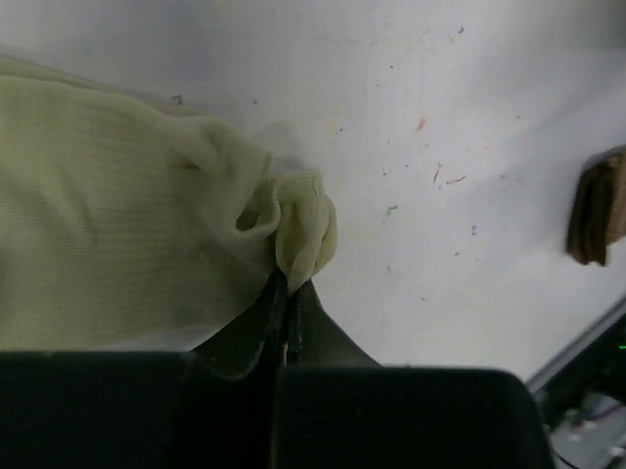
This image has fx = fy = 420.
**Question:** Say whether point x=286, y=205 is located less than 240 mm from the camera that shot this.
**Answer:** Yes.

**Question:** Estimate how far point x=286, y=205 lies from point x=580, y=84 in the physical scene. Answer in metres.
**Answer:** 0.209 m.

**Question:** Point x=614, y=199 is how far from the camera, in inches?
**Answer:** 10.4 in.

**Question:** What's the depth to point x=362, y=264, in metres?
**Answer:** 0.187 m.

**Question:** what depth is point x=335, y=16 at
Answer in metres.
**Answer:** 0.139 m.

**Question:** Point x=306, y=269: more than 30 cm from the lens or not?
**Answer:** No.

